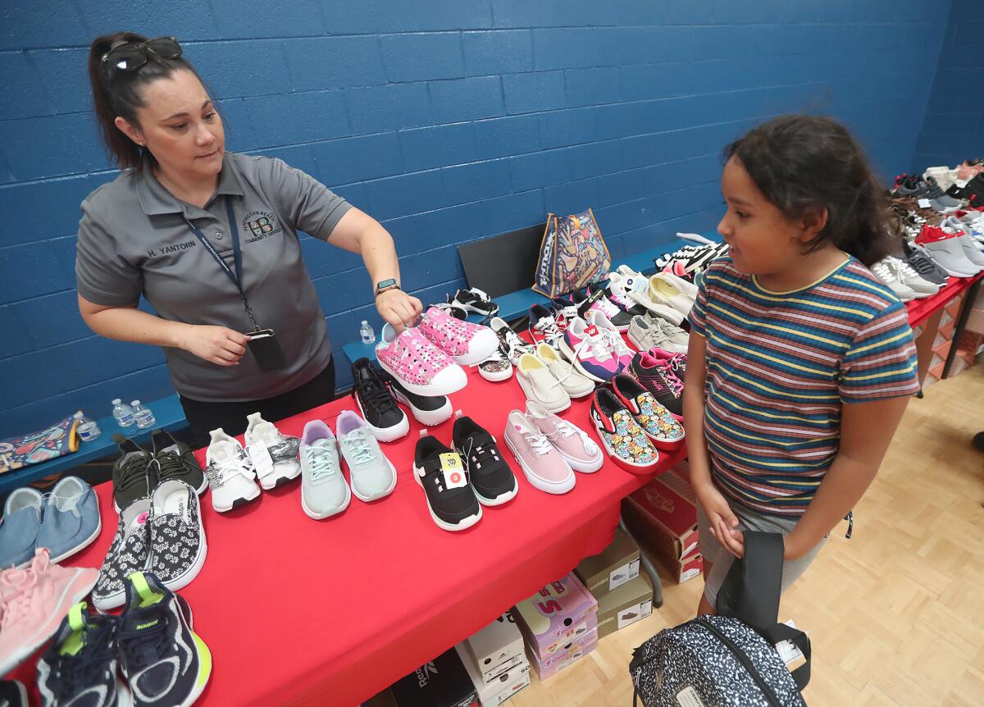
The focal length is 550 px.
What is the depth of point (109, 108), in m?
0.954
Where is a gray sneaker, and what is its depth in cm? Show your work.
Location: (321, 472)
Endpoints: (315, 420), (328, 517)
Apparent span = sqrt((328 - 315)**2 + (517 - 420)**2) = 98 px
Actual span ~ 17.6 cm
Distance from the camera = focal length * actual span / apparent span = 550 * 17.6 / 98 = 98.8 cm
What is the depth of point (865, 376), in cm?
75.5
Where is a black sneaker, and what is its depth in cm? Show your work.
Location: (444, 485)
Endpoints: (422, 437), (464, 528)
Apparent span = sqrt((464 - 422)**2 + (528 - 437)**2) = 100 px
Actual span ~ 17.2 cm
Distance from the camera = focal length * actual span / apparent span = 550 * 17.2 / 100 = 94.6 cm
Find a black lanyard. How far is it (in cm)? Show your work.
Location: (235, 257)
Endpoints: (225, 197), (256, 330)
Apparent span = sqrt((256 - 225)**2 + (330 - 197)**2) = 137 px
Actual span ~ 26.5 cm
Distance from the camera = focal length * actual span / apparent span = 550 * 26.5 / 137 = 106.4 cm
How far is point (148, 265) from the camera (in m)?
1.021
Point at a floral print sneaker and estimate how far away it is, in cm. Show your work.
Location: (124, 555)
Endpoints: (102, 610), (147, 497)
Apparent span = sqrt((147 - 102)**2 + (610 - 497)**2) = 122 px
Actual span ~ 18.8 cm
Distance from the camera = focal length * actual span / apparent span = 550 * 18.8 / 122 = 84.8 cm
